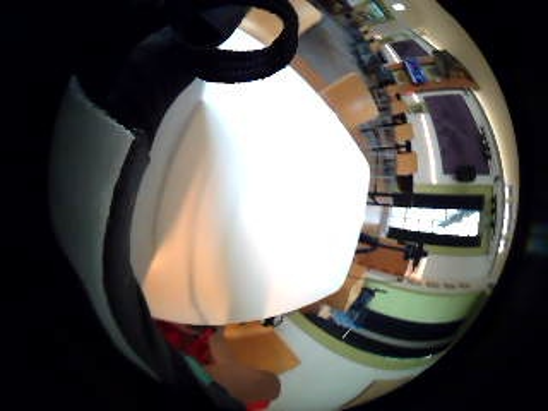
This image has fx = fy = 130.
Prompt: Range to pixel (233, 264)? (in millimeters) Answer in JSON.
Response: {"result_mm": 243}

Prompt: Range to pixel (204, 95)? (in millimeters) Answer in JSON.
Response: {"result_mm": 182}

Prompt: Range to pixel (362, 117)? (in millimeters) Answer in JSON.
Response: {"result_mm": 632}

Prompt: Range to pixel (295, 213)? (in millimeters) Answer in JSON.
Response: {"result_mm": 331}

